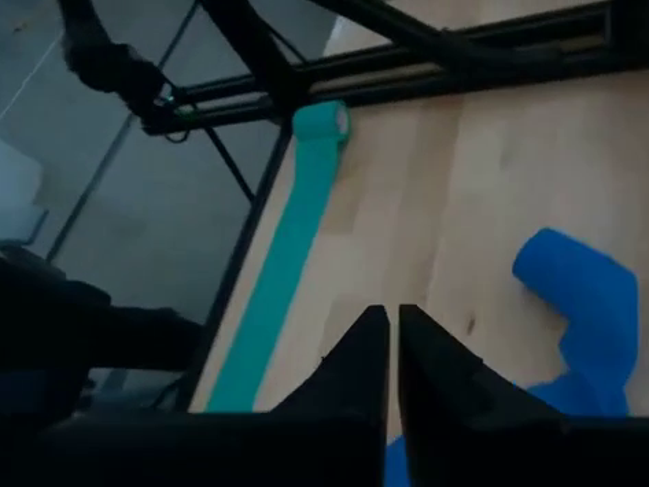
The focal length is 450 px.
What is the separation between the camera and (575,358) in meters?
0.282

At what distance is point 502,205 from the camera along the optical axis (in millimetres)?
365

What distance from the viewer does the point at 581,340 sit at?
0.279m

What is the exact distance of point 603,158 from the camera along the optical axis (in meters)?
0.345

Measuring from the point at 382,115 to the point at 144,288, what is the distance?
1.462m

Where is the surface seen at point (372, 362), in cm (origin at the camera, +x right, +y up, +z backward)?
(0.8, -1.9, -7.2)

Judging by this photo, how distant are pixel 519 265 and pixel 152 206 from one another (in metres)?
1.841

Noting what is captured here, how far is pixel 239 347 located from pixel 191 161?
1.684 metres

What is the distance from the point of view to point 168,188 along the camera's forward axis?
1.938 m

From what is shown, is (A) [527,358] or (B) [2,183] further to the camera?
(B) [2,183]

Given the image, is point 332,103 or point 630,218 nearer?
point 630,218

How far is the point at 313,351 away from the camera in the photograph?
0.380 meters

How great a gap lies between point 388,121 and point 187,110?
1.091 ft

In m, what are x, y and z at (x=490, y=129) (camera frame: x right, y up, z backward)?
(0.155, 0.106, -0.408)

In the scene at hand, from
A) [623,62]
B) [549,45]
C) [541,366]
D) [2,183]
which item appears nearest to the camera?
[541,366]

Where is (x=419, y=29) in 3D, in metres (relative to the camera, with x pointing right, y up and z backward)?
(0.088, 0.198, -0.406)

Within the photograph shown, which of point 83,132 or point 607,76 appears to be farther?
point 83,132

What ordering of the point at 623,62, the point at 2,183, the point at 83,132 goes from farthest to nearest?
1. the point at 83,132
2. the point at 2,183
3. the point at 623,62

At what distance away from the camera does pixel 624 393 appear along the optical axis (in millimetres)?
265

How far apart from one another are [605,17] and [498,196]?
18.9cm

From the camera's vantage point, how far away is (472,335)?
12.81 inches

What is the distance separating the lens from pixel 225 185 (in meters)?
1.772

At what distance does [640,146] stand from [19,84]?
4176 mm
